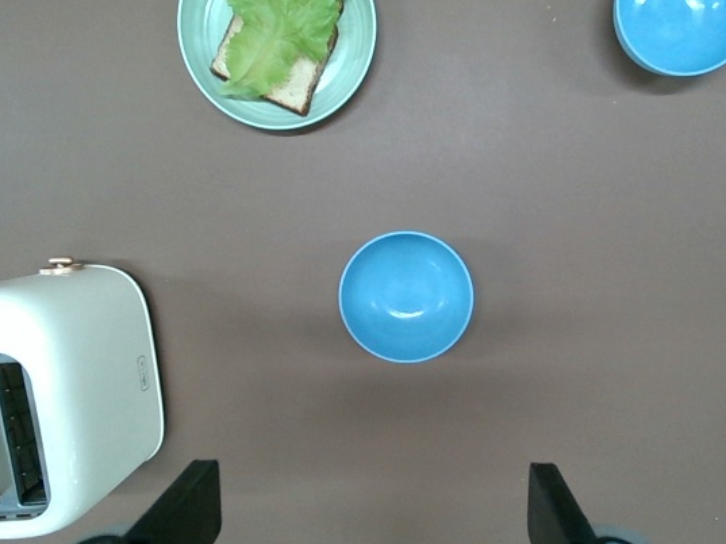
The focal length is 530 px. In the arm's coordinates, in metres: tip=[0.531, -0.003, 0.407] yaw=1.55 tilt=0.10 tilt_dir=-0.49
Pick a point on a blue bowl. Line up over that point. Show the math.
Blue bowl: pixel (407, 294)
Going straight down, the gripper lands at: (416, 270)
Gap right in the picture ≈ -0.009 m
Gap up in the picture ≈ -0.026 m
Picture right, in the arm's axes = (cos(yaw), sin(yaw)) = (cos(1.55), sin(1.55)) = (0.021, 1.000)
Picture up, in the arm's axes = (-sin(yaw), cos(yaw)) = (-1.000, 0.021)
Move = gap right · picture right + gap up · picture up = -0.009 · (0.021, 1.000) + (-0.026) · (-1.000, 0.021) = (0.026, -0.010) m
Target = tip + move = (0.531, -0.003) + (0.026, -0.010) = (0.557, -0.013) m
Distance to move = √(0.026² + (-0.010)²) = 0.028 m
Already lined up (within 0.02 m)? 0.028 ≥ 0.02, so no
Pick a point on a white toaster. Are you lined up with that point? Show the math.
White toaster: pixel (64, 355)
Going straight down, the gripper lands at: (416, 270)
Gap right in the picture ≈ -0.292 m
Gap up in the picture ≈ -0.047 m
Picture right, in the arm's axes = (cos(yaw), sin(yaw)) = (cos(1.55), sin(1.55)) = (0.021, 1.000)
Picture up, in the arm's axes = (-sin(yaw), cos(yaw)) = (-1.000, 0.021)
Move = gap right · picture right + gap up · picture up = -0.292 · (0.021, 1.000) + (-0.047) · (-1.000, 0.021) = (0.041, -0.293) m
Target = tip + move = (0.531, -0.003) + (0.041, -0.293) = (0.572, -0.296) m
Distance to move = √(0.041² + (-0.293)²) = 0.296 m
Lined up (within 0.02 m)? 0.296 ≥ 0.02, so no
